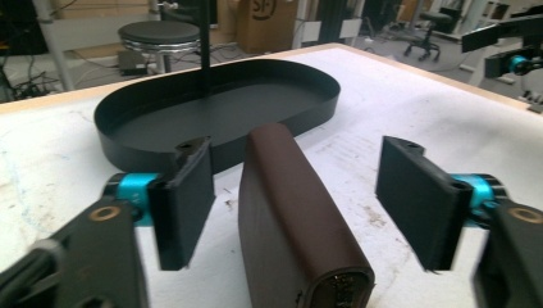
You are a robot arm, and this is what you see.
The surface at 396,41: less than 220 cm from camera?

no

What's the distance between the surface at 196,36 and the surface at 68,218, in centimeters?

103 cm

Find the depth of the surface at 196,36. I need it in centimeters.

108 cm

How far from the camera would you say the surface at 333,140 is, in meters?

0.31 m

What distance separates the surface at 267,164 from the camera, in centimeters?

13 cm

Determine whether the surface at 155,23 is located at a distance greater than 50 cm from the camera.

yes

